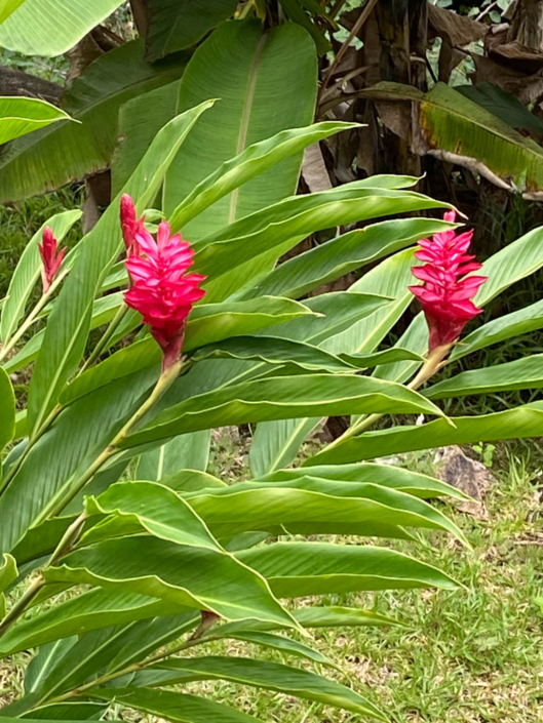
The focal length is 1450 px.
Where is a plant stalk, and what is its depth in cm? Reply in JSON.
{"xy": [119, 438], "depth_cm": 148.8}
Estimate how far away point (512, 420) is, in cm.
148.2
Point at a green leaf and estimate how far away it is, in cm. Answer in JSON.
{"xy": [95, 271], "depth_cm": 155.3}
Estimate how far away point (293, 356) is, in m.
1.448
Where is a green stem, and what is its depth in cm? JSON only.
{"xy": [132, 668], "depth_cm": 165.1}
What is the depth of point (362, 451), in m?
1.579
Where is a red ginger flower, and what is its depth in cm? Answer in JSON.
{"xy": [163, 287], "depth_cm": 136.6}
